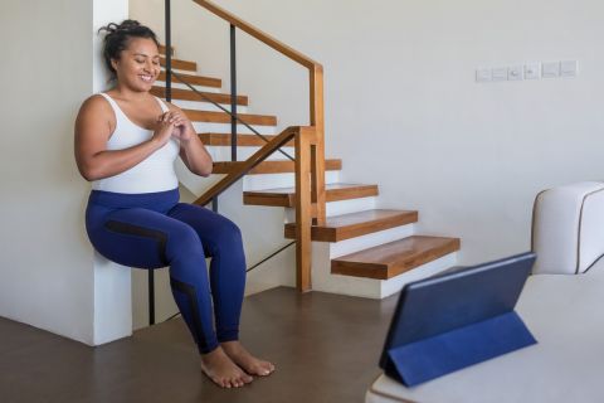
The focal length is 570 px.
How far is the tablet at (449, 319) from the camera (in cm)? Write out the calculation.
Endpoints: (380, 367), (535, 255)
True size ≈ 27.5 cm
Apparent size = √((535 - 380)² + (367 - 255)²) = 191 px
Distance from the camera = focal length × true size / apparent size = 570 × 27.5 / 191 = 82.1 cm
